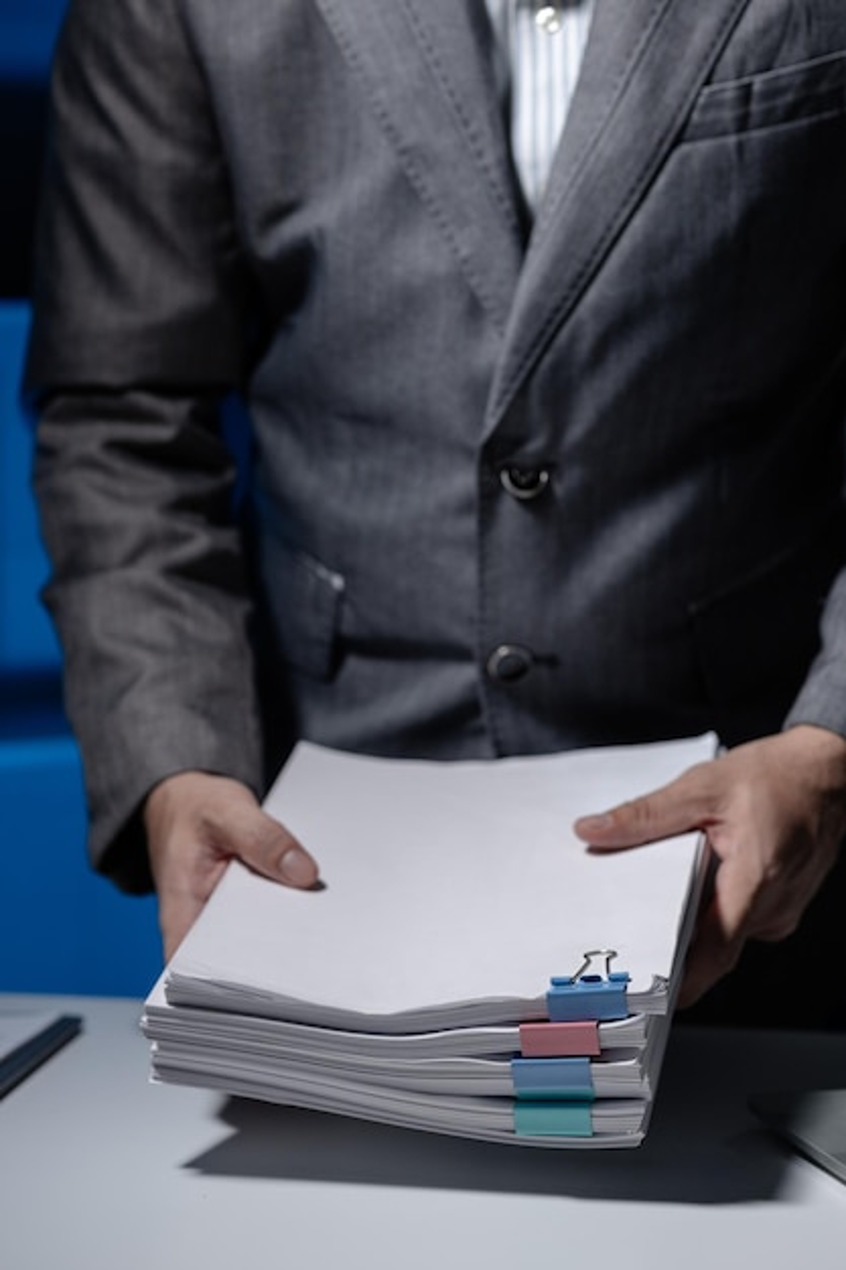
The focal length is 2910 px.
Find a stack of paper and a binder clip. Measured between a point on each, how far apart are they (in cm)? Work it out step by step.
Stack of paper: at (445, 952), depth ≈ 122.3 cm
Binder clip: at (589, 991), depth ≈ 116.0 cm
Gap across the image ≈ 5.8 cm
Depth gap = 122.3 - 116.0 = 6.3 cm
Total distance = sqrt(gap across the image^2 + depth gap^2) = sqrt(5.8^2 + 6.3^2) = 8.6 cm
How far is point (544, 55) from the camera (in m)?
1.467
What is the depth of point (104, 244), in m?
1.538
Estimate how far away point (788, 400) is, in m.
1.502
